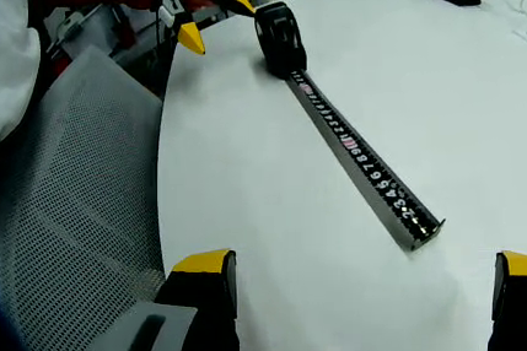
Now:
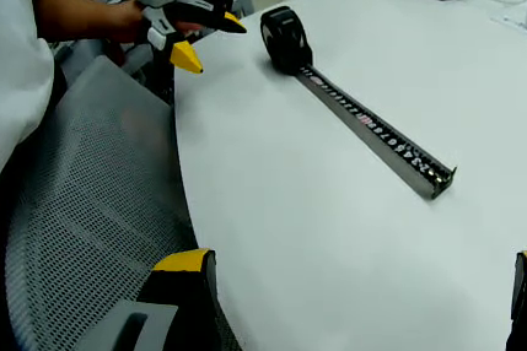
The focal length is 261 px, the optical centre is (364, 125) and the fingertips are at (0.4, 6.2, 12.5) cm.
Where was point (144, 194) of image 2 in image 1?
[123, 194]
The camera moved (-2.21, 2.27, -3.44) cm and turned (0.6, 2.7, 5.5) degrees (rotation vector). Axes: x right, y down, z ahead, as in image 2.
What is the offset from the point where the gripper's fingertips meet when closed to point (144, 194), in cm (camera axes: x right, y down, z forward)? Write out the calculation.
Match in image 1: (123, 194)
Lens distortion: too large to triangulate
Estimated depth ~ 18.9 cm
Right of the camera ~ -22.5 cm
Down from the camera ~ 7.1 cm
From the fingertips = (right, down, depth) - fingertips = (-22.5, 7.1, 18.9) - (0.4, 6.2, 12.5) = (-22.9, 0.9, 6.4) cm
Between the fingers? no
